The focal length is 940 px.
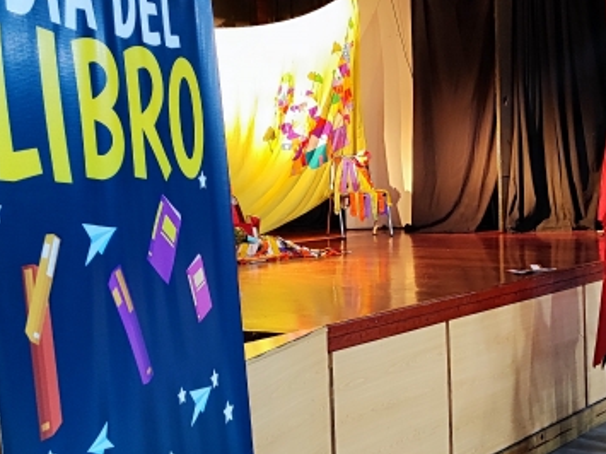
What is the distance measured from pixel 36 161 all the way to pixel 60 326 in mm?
216

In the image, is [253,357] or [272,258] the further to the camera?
[272,258]

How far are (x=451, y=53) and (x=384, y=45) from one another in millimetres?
614

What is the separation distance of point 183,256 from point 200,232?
0.24ft

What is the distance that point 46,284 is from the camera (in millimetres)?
1262

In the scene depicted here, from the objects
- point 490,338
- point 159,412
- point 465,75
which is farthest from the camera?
point 465,75

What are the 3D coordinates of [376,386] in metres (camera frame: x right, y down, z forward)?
(0.25, 0.54, 3.22)

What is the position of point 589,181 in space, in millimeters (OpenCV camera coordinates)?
(2472, -389, 7874)

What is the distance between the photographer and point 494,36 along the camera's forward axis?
7.63 meters

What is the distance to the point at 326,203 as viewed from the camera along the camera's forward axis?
816 centimetres

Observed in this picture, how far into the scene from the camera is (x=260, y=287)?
460cm

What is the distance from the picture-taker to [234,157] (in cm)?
716

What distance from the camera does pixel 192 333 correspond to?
158 cm

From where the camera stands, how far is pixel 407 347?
3343 millimetres

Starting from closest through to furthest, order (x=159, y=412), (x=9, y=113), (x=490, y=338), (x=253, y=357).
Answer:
(x=9, y=113) < (x=159, y=412) < (x=253, y=357) < (x=490, y=338)

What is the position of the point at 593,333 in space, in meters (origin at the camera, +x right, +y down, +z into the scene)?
(1.40, 0.52, 4.42)

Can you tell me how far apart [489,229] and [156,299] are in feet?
21.7

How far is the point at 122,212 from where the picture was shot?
142 centimetres

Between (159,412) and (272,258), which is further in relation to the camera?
(272,258)

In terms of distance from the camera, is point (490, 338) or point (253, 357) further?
point (490, 338)

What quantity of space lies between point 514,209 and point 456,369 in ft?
14.4

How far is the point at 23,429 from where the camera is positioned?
1.21 m

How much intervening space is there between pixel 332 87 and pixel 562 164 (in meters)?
2.10
